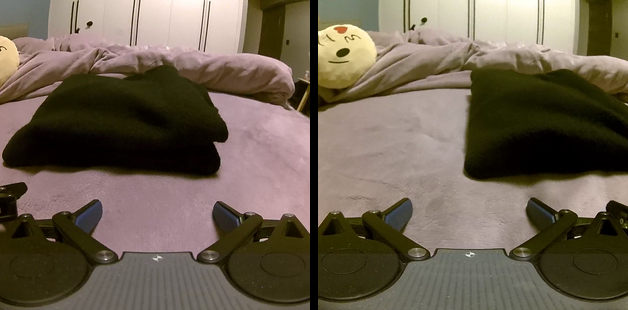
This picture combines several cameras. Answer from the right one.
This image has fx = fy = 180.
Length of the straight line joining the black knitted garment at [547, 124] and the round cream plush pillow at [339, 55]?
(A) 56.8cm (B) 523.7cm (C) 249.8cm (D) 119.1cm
(A)
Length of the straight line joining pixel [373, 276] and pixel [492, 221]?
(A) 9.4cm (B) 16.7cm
(A)
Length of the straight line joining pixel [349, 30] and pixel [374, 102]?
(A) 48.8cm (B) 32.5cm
(B)
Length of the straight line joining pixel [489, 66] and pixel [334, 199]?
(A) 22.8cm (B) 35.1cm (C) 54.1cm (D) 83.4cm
(C)
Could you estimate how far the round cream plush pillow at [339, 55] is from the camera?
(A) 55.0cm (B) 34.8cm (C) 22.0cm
(B)
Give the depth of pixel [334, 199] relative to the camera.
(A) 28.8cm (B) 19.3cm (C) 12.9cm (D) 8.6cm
(C)
